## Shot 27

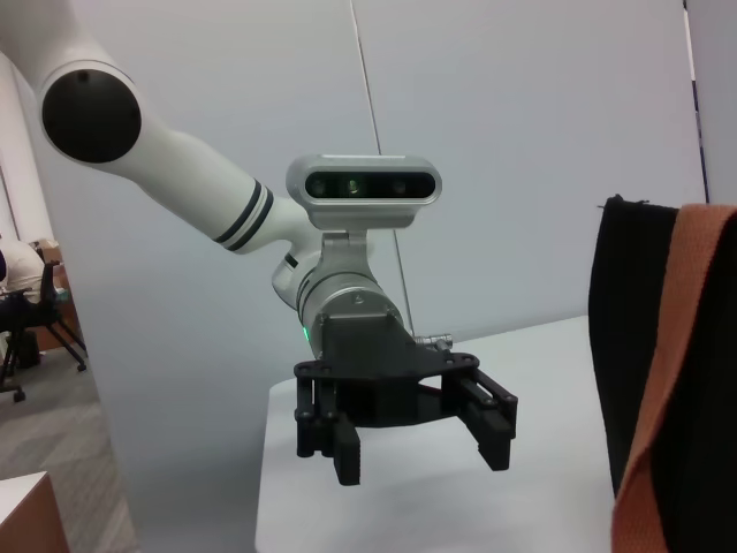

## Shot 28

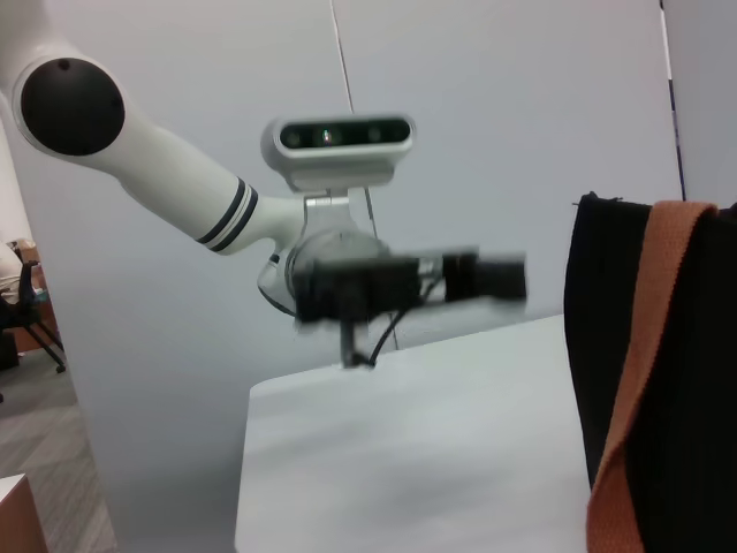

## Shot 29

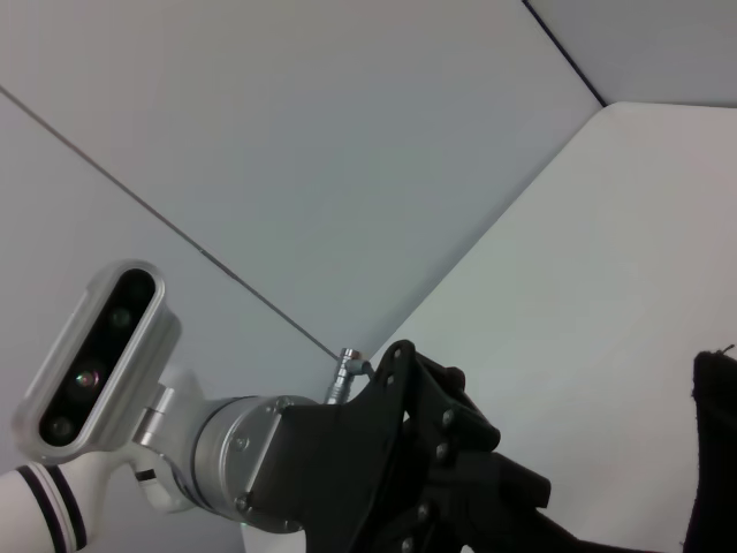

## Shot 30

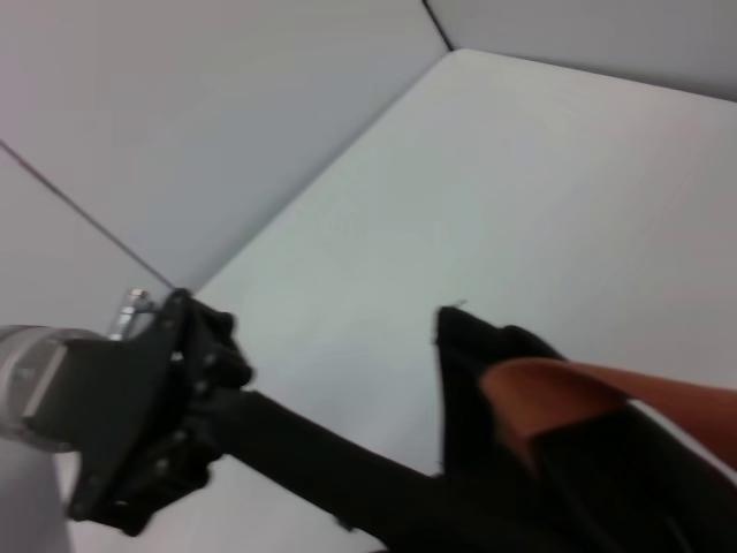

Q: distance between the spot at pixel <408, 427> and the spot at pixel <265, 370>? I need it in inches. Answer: 7.2 in
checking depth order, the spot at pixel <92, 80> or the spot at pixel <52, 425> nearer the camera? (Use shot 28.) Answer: the spot at pixel <92, 80>
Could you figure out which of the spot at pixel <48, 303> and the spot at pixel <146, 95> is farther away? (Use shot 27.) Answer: the spot at pixel <48, 303>
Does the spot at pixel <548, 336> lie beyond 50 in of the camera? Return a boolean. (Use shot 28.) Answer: false
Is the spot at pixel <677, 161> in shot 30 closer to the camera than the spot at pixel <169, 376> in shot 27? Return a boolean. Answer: true
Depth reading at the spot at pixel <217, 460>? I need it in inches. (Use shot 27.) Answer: 34.4 in
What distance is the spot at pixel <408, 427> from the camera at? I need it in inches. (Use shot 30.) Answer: 18.7 in
